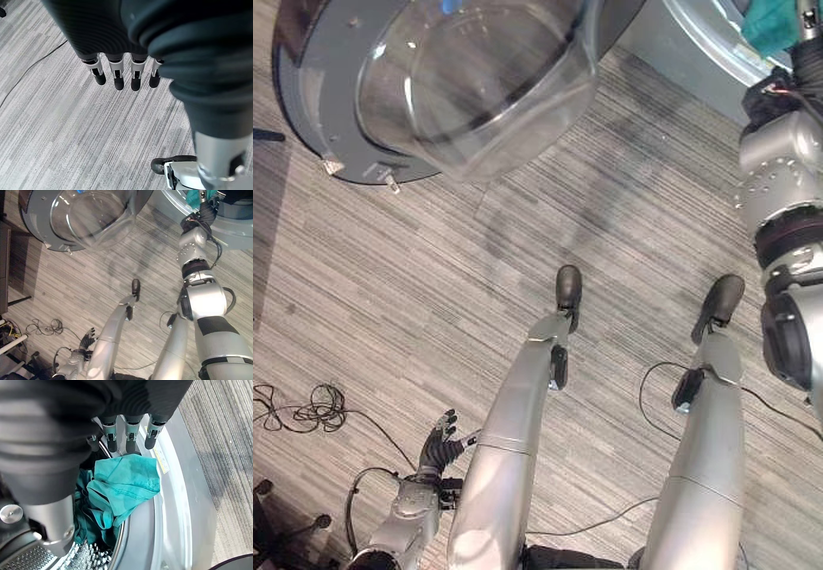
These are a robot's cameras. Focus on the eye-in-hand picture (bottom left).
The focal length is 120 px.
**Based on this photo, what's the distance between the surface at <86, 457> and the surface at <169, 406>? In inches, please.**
2.4 inches or so.

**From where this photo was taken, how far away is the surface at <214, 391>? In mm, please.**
About 334 millimeters.

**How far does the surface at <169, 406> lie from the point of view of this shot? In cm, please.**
Its depth is about 7.7 centimeters.

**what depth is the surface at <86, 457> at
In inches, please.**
The surface at <86, 457> sits about 2.4 inches away.

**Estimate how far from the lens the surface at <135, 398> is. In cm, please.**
I'd estimate 6.4 centimeters.

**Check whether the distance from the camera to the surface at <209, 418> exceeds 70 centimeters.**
No

